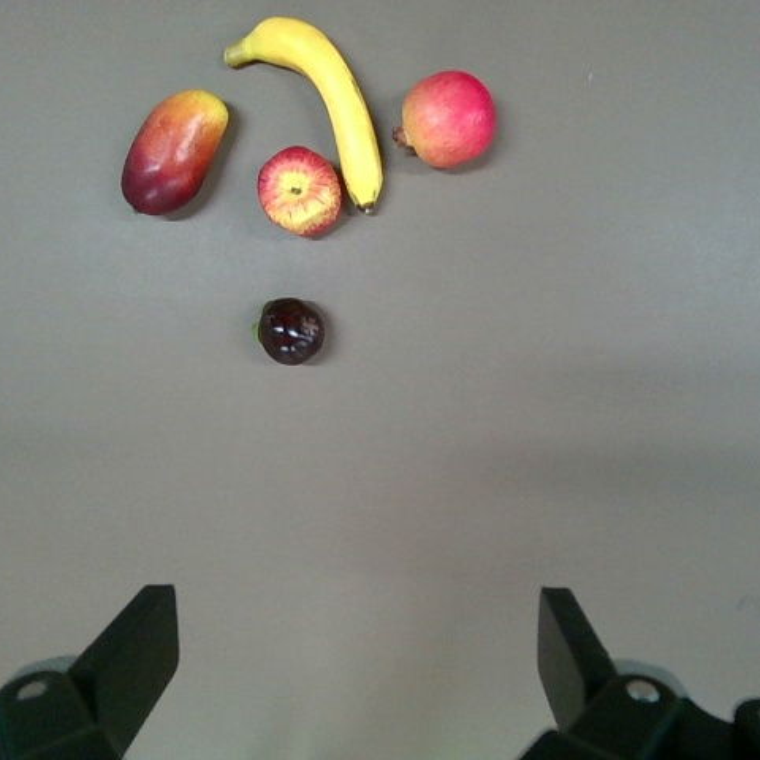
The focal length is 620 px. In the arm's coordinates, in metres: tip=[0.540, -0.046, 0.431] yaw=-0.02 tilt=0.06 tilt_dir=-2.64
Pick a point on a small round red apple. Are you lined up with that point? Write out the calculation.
Small round red apple: pixel (298, 181)
Where the gripper would land: (410, 396)
Gap right in the picture ≈ -0.089 m
Gap up in the picture ≈ 0.193 m
Picture right, in the arm's axes = (cos(yaw), sin(yaw)) = (cos(-0.02), sin(-0.02)) = (1.000, -0.020)
Picture up, in the arm's axes = (-sin(yaw), cos(yaw)) = (0.020, 1.000)
Move = gap right × picture right + gap up × picture up = -0.089 × (1.000, -0.020) + 0.193 × (0.020, 1.000) = (-0.085, 0.195) m
Goal = tip + move = (0.540, -0.046) + (-0.085, 0.195) = (0.455, 0.149) m
Distance to move = √((-0.085)² + 0.195²) = 0.213 m
Lined up (within 0.02 m)? 0.213 ≥ 0.02, so no
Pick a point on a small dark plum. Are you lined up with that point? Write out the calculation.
Small dark plum: pixel (290, 328)
Where the gripper would land: (410, 396)
Gap right in the picture ≈ -0.104 m
Gap up in the picture ≈ 0.070 m
Picture right, in the arm's axes = (cos(yaw), sin(yaw)) = (cos(-0.02), sin(-0.02)) = (1.000, -0.020)
Picture up, in the arm's axes = (-sin(yaw), cos(yaw)) = (0.020, 1.000)
Move = gap right × picture right + gap up × picture up = -0.104 × (1.000, -0.020) + 0.070 × (0.020, 1.000) = (-0.103, 0.072) m
Goal = tip + move = (0.540, -0.046) + (-0.103, 0.072) = (0.437, 0.026) m
Distance to move = √((-0.103)² + 0.072²) = 0.126 m
Lined up (within 0.02 m)? 0.126 ≥ 0.02, so no
